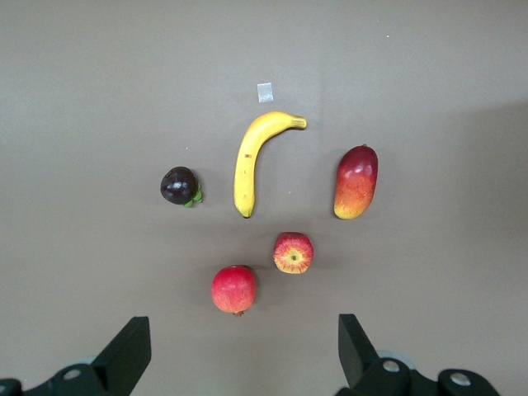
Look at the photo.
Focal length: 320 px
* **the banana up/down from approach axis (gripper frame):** up: 10.1 cm
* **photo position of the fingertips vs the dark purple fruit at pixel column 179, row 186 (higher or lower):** lower
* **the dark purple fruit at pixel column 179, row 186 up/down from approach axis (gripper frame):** up: 5.7 cm
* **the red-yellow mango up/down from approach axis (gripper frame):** up: 6.2 cm
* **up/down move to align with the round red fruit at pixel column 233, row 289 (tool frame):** down: 11.1 cm
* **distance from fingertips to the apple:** 35.3 cm
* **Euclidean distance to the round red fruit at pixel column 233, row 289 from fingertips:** 36.8 cm
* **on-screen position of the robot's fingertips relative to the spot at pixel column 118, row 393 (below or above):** above
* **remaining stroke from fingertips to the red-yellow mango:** 33.6 cm
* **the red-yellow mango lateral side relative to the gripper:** right
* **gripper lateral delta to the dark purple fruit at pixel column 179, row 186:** left: 12.8 cm
